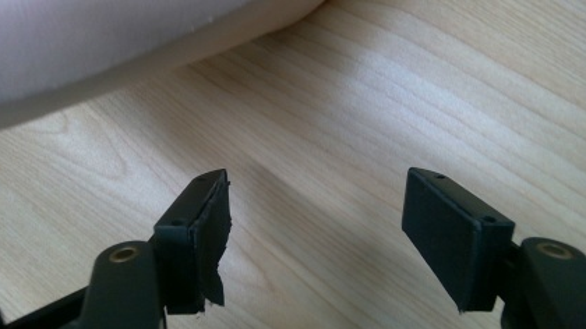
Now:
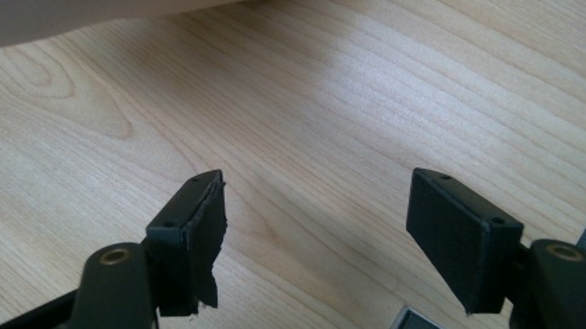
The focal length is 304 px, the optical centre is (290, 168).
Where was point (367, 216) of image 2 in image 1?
[371, 272]
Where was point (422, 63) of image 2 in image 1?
[435, 106]
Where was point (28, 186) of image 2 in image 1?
[19, 226]
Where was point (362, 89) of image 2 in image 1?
[369, 134]
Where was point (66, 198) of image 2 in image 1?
[58, 240]
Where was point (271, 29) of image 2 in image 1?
[274, 65]
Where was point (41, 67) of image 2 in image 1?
hidden
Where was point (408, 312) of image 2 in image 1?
out of view
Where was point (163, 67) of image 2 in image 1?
[160, 103]
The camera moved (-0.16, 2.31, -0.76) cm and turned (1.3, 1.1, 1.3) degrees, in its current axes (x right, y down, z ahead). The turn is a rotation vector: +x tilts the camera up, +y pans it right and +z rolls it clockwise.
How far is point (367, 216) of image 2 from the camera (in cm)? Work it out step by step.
In image 1: (371, 272)
Lens distortion: small
Corrected for the turn = (371, 272) rotated by (-1.3, -1.1, -1.3) degrees = (368, 277)
Parallax in y = 277 - 216 = 61 px
Pixels from centre = 277 - 168 = 109 px
Depth = (focal length * move down - pixels from centre * move ahead) / parallax = (304 * 2.31 - 109 * (-0.76)) / 61 = (702.24 - (-82.84)) / 61 = 785.08 / 61 = 12.9 cm
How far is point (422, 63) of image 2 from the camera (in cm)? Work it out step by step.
In image 1: (435, 106)
Lens distortion: small
Corrected for the turn = (435, 106) rotated by (-1.3, -1.1, -1.3) degrees = (426, 111)
Parallax in y = 111 - 63 = 48 px
Pixels from centre = 111 - 168 = -57 px
Depth = (focal length * move down - pixels from centre * move ahead) / parallax = (304 * 2.31 - (-57) * (-0.76)) / 48 = (702.24 - 43.32) / 48 = 658.92 / 48 = 13.7 cm
